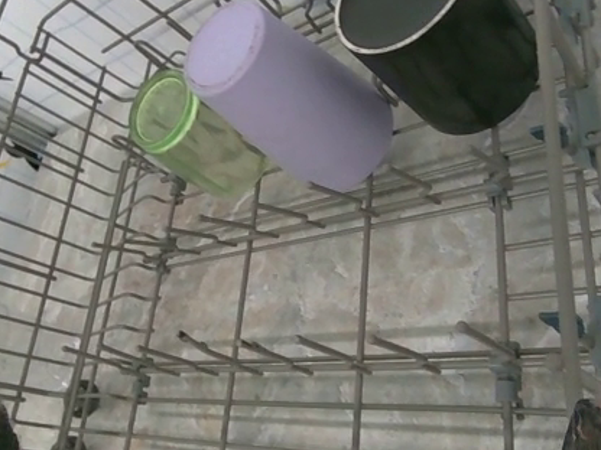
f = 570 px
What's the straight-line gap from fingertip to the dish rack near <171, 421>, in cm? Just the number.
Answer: 42
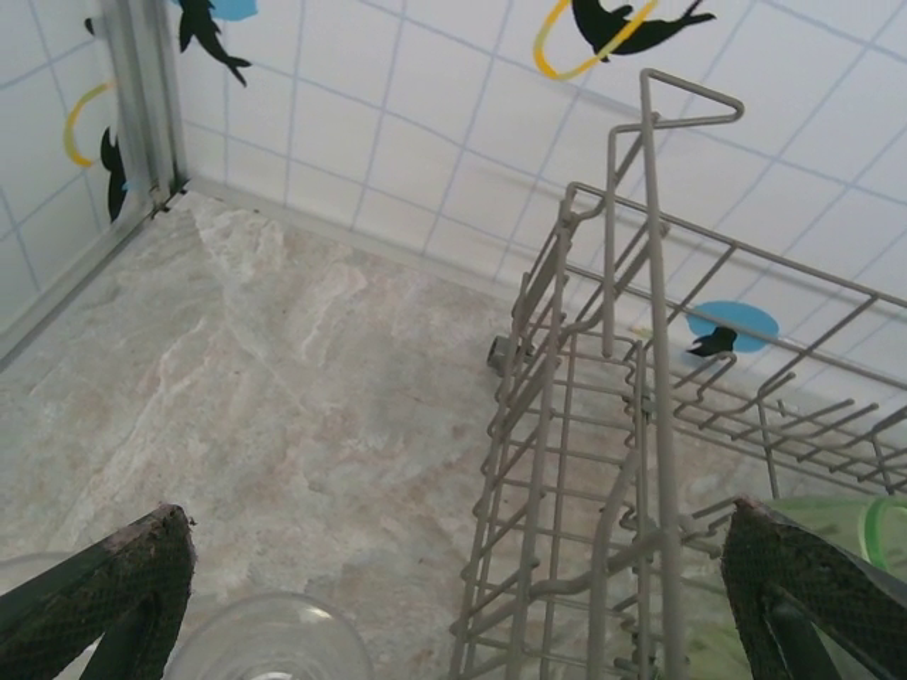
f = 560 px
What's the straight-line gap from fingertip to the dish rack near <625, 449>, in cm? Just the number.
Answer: 38
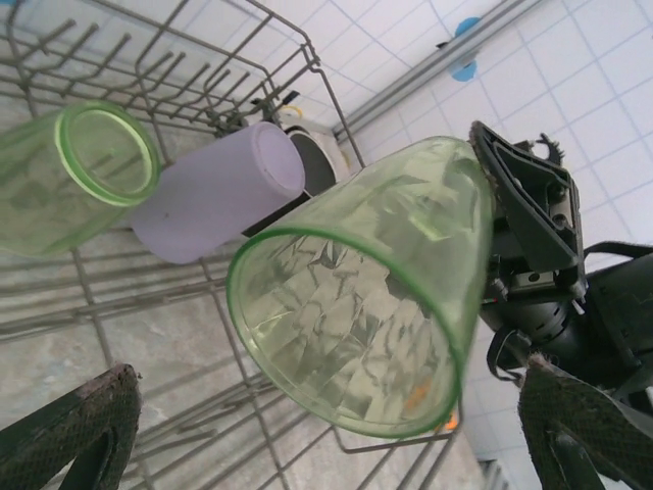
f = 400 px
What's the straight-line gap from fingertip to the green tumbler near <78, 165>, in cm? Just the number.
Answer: 19
